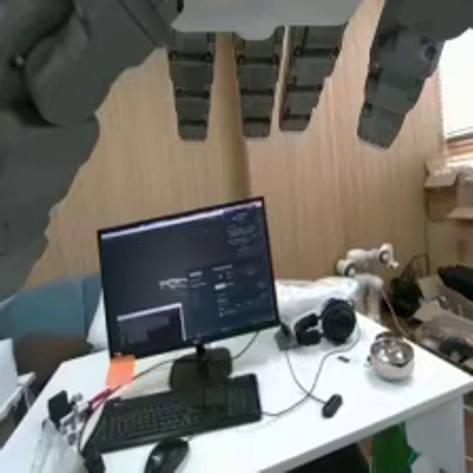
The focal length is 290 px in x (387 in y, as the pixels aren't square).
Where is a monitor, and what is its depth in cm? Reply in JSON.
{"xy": [191, 279], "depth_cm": 93.2}
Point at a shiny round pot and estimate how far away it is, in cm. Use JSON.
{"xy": [393, 357], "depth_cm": 76.9}
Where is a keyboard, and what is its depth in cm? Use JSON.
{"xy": [176, 414], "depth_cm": 75.1}
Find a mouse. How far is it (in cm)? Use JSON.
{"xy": [167, 457], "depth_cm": 60.5}
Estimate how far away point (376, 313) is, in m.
2.673
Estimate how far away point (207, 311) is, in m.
0.930
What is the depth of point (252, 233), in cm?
95.6
